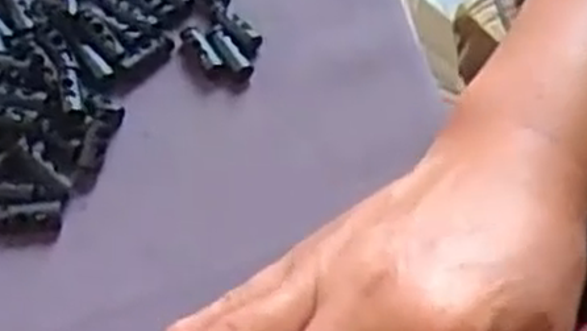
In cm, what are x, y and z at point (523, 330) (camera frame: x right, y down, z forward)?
(6.6, 4.7, 28.2)

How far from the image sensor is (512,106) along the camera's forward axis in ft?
1.06

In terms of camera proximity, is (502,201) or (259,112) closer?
(502,201)

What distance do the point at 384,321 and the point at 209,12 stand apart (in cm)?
18.3

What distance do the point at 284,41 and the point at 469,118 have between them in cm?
11.0

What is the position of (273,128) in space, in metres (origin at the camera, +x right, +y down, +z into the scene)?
(-0.008, -0.014, 0.390)

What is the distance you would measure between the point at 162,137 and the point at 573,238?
0.521 ft

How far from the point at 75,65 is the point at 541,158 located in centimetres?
18.1

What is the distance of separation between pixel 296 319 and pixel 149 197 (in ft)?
0.35

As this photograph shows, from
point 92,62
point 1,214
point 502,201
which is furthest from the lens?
point 92,62

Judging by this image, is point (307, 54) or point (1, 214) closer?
point (1, 214)

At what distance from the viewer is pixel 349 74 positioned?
0.41 meters

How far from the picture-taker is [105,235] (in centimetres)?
35.8

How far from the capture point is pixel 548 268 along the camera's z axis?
291 mm

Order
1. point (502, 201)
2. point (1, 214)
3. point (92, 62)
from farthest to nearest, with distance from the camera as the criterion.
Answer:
point (92, 62) → point (1, 214) → point (502, 201)

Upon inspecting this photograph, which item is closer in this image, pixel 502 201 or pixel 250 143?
pixel 502 201

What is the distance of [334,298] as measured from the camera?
28.0 centimetres

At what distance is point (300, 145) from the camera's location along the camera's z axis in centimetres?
38.7

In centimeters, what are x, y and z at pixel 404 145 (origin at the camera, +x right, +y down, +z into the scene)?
(4.4, -0.8, 39.0)

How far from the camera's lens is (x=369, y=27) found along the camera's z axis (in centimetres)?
41.9

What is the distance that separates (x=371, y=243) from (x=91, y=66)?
15.0 centimetres

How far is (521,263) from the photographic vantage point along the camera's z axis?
288 mm

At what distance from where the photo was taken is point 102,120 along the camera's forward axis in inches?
14.44
